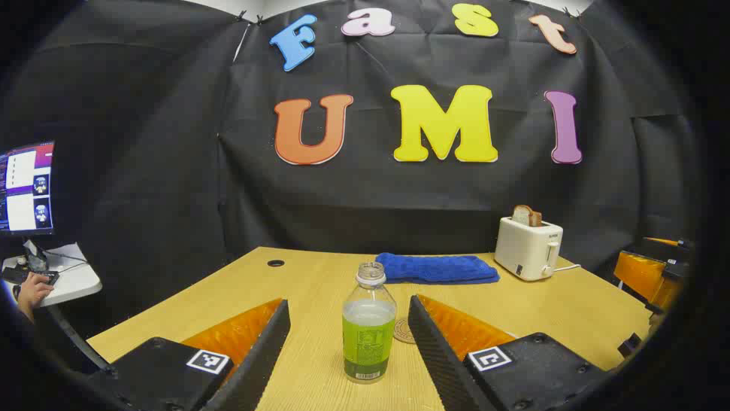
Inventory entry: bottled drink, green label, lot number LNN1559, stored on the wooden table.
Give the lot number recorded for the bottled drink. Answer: The lot number recorded for the bottled drink is LNN1559.
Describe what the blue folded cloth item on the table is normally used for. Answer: It is normally used for drying or wiping things.
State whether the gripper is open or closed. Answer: The gripper is open.
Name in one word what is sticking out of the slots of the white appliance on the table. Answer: Bread
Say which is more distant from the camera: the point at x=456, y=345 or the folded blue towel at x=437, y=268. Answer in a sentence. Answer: It would be the folded blue towel at x=437, y=268.
